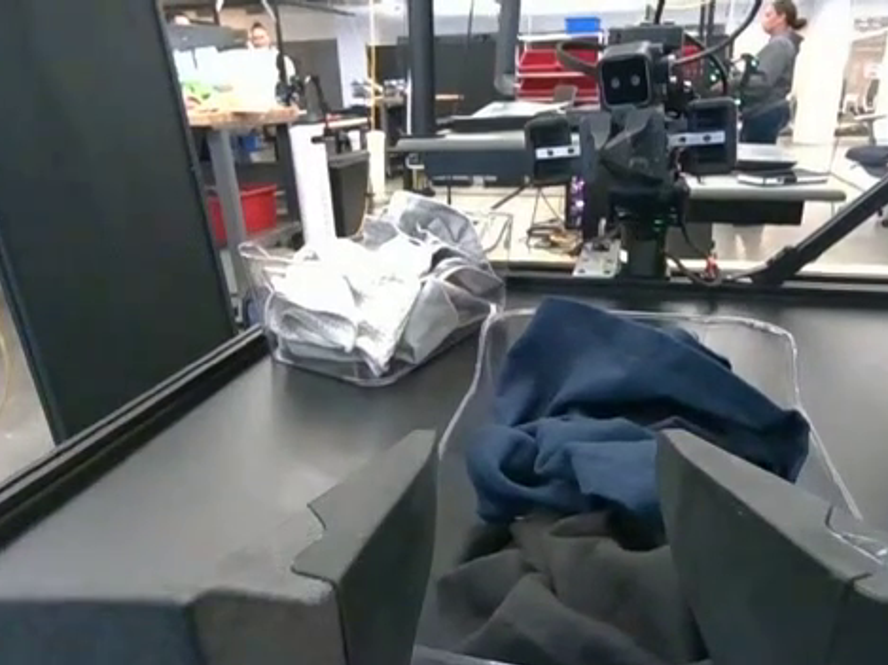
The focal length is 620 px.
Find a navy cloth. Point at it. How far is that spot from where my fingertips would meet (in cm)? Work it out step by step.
Where the fingertips would meet: pixel (550, 454), depth ≈ 11.0 cm
Navy cloth: pixel (608, 379), depth ≈ 31.6 cm
Ahead = object depth - fingertip depth = 31.6 - 11.0 = 20.6 cm
Right of the fingertips ≈ 4.9 cm
Down from the fingertips ≈ -0.2 cm
Distance = √(ahead² + right² + down²) = √(20.6² + 4.9² + (-0.2)²) = 21.2 cm
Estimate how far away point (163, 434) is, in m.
0.460
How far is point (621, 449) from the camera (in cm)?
24.6
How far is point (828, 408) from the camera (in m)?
0.481
